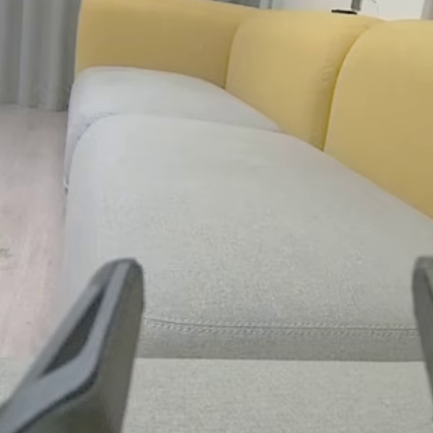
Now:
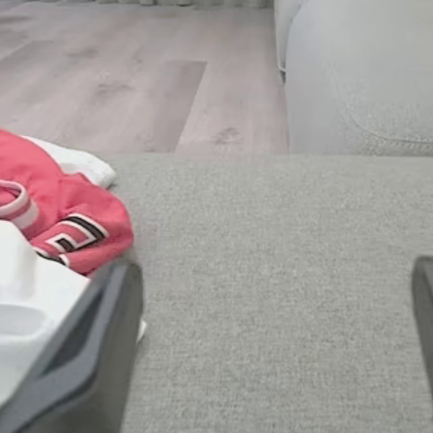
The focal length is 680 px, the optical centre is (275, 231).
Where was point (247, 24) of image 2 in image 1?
[40, 127]
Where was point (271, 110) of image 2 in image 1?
[53, 229]
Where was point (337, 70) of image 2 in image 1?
[106, 219]
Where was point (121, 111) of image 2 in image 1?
out of view
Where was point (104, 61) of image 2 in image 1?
out of view
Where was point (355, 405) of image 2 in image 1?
out of view
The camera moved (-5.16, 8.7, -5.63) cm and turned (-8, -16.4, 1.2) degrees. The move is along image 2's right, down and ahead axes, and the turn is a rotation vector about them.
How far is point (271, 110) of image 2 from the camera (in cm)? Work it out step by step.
Same point in image 1: (53, 229)
Lens distortion: small
Without the rotation = (53, 229) rotated by (8, 16.4, -1.2) degrees = (253, 138)
Disparity in y = 138 - 110 = 28 px
Pixels from centre = 138 - 231 = -93 px
Depth = (focal length · move down - pixels from centre · move ahead) / disparity = (680 · 8.7 - (-93) · (-5.63)) / 28 = (5916 - 523.59) / 28 = 5392.41 / 28 = 192.6 cm
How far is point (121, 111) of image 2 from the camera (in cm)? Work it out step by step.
Same point in image 1: out of view, so can't triangulate
Depth ≈ 188.7 cm
